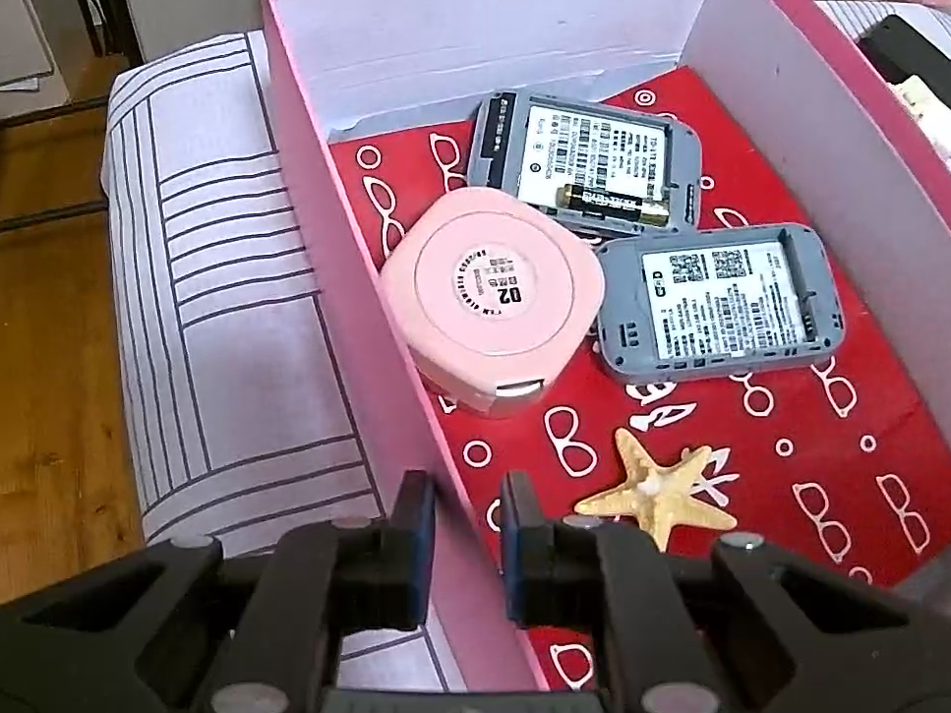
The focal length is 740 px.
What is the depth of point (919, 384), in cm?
26.4
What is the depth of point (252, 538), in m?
0.243
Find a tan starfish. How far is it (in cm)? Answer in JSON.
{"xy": [655, 495], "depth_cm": 24.2}
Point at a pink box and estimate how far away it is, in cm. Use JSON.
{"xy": [387, 37], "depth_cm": 26.9}
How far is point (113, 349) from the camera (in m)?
0.961
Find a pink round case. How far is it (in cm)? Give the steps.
Location: (491, 291)
Edges: (406, 236), (568, 359)
Span in pixels = √((568 − 406)² + (359 − 236)²) = 203 px
Real span ≈ 7.2 cm
Depth = focal length × real span ÷ span in pixels = 740 × 7.2 ÷ 203 = 26.2 cm
